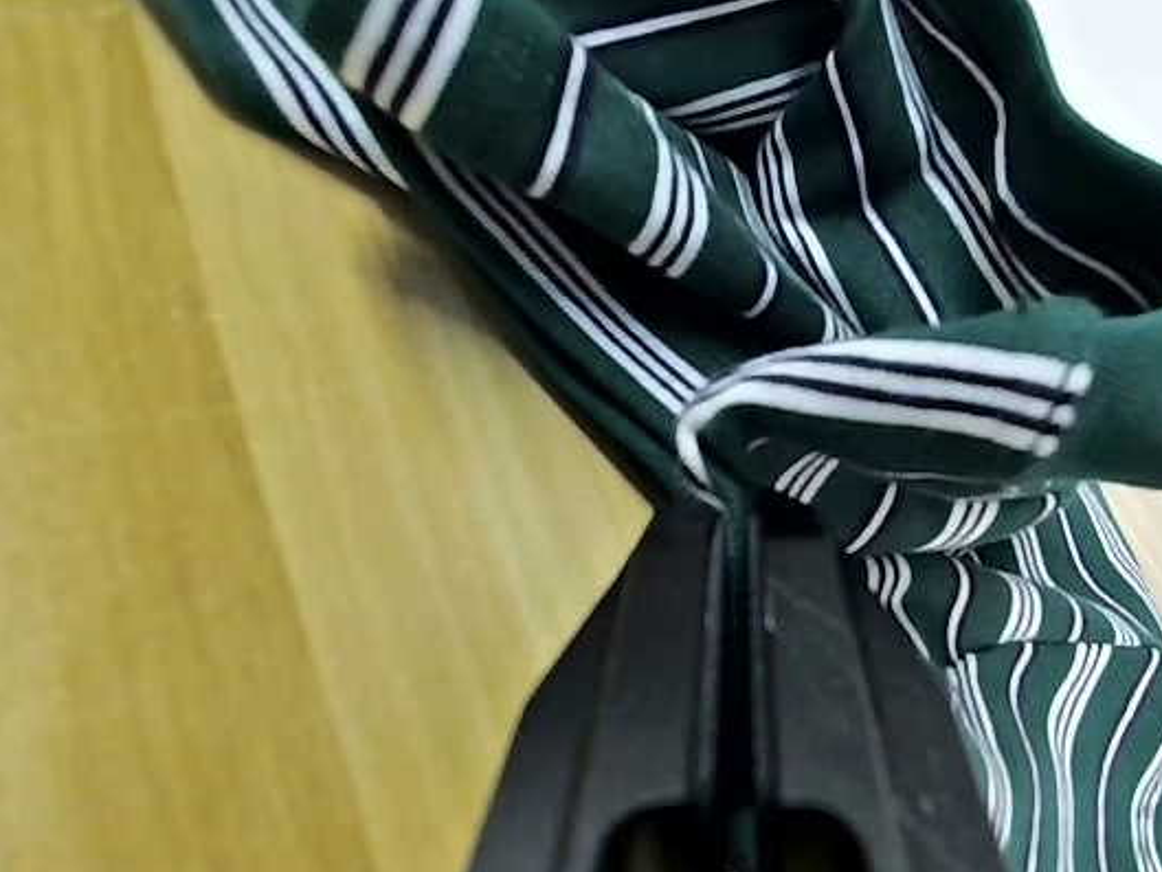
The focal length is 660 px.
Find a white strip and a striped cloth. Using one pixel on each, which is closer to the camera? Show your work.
White strip: at (451, 40), depth ≈ 8.5 cm
Striped cloth: at (767, 172), depth ≈ 13.7 cm
Comparison: 8.5 < 13.7
Answer: white strip
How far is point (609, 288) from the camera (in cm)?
11.9
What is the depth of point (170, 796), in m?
0.072
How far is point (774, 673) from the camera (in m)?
0.061
